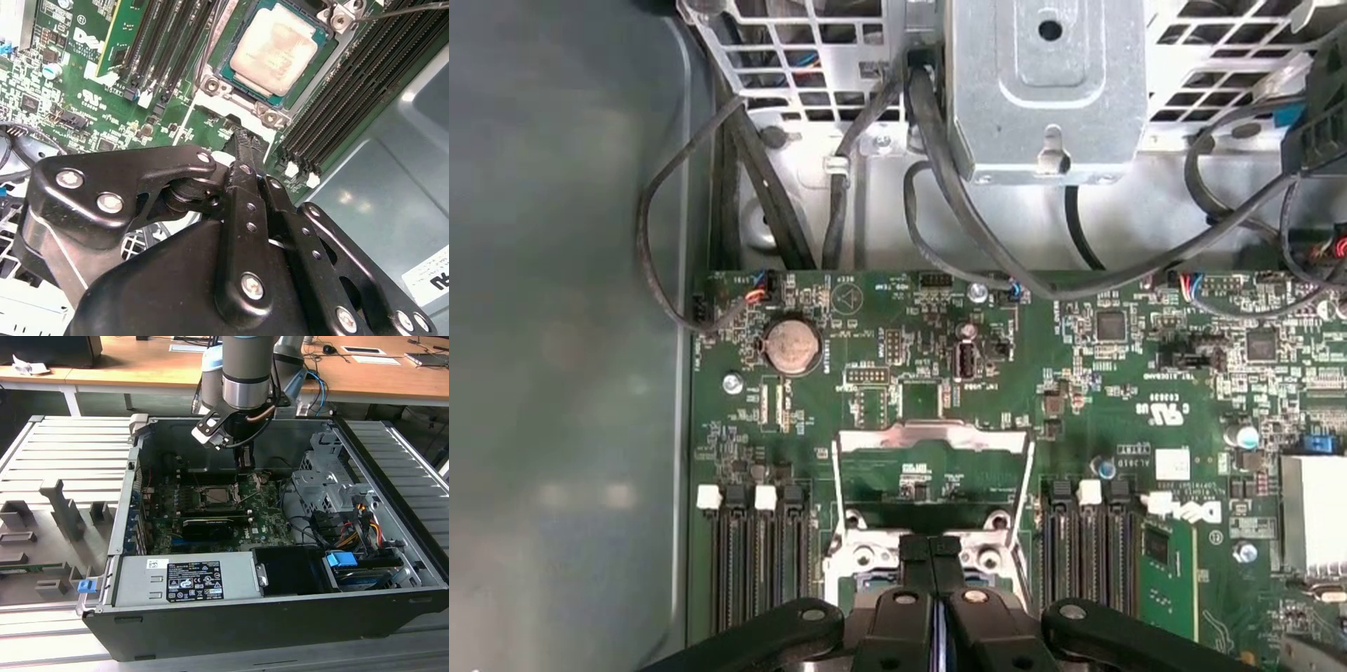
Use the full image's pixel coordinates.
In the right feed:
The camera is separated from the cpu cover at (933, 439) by 21 cm.
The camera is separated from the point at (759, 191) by 23 cm.
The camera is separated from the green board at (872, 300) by 22 cm.
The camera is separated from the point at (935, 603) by 12 cm.
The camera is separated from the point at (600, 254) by 15 cm.
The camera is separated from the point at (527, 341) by 12 cm.
